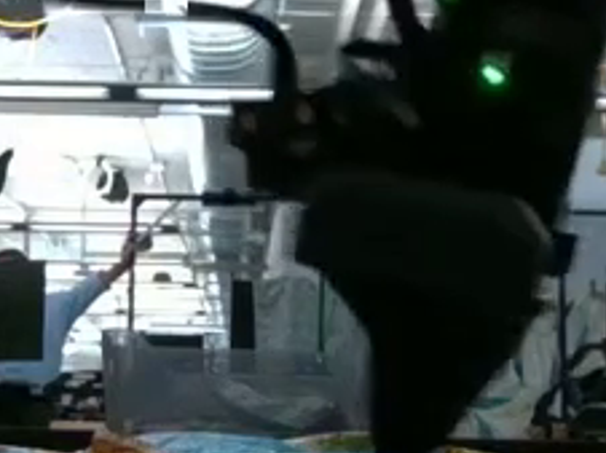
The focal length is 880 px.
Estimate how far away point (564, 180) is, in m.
0.269
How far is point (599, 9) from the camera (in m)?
0.257
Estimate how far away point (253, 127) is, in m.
0.290
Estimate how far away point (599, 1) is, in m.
0.256
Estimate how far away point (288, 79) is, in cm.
26.8
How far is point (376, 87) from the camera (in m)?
0.279
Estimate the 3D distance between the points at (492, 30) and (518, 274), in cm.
9.5
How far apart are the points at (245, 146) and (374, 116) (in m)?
0.042
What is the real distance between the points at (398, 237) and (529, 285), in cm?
3.2
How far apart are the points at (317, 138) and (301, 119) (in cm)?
2.6
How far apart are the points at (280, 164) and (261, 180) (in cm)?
0.8
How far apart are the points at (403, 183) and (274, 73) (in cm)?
7.9
